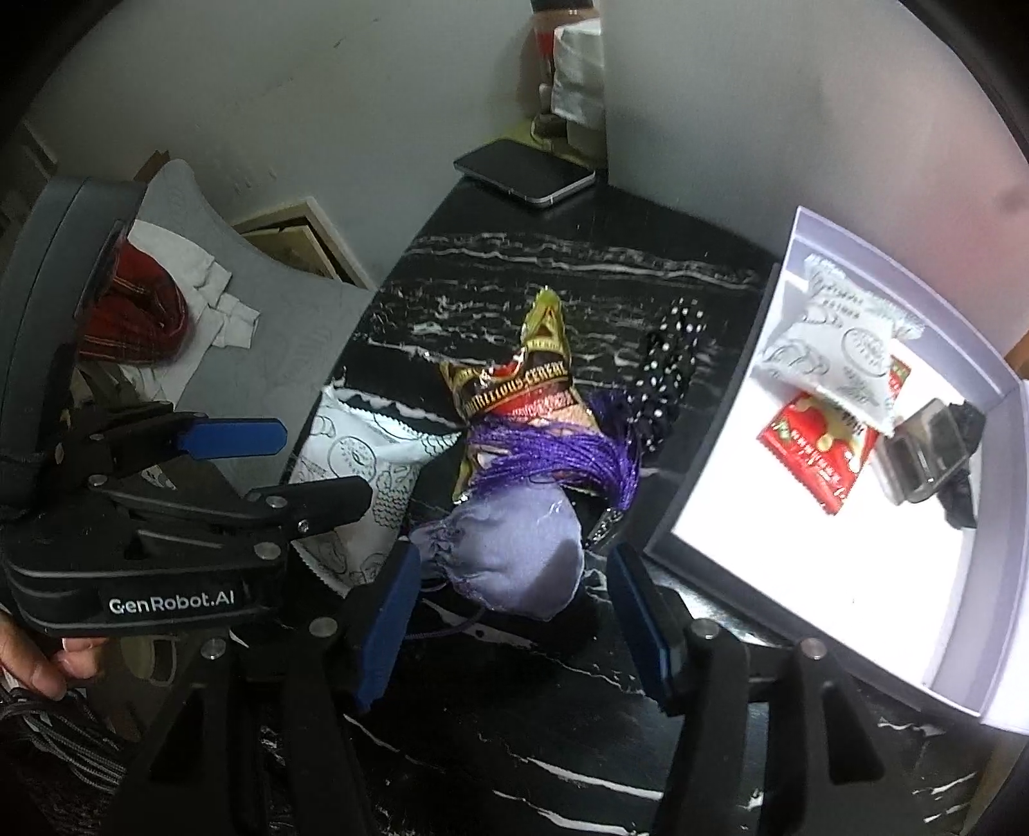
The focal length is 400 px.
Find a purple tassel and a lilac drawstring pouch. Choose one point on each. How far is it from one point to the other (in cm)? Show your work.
Purple tassel: pixel (566, 454), depth ~ 15.1 cm
Lilac drawstring pouch: pixel (509, 546), depth ~ 14.1 cm
Offset in the image plane ~ 4.0 cm
Depth offset = 15.1 - 14.1 = 1.0 cm
Total distance = sqrt(offset in the image plane**2 + depth offset**2) = sqrt(4.0**2 + 1.0**2) = 4.1 cm
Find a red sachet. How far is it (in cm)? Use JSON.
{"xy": [823, 445], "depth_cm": 15.7}
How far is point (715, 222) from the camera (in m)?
0.234
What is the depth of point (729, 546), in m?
0.163
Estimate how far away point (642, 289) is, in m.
0.224
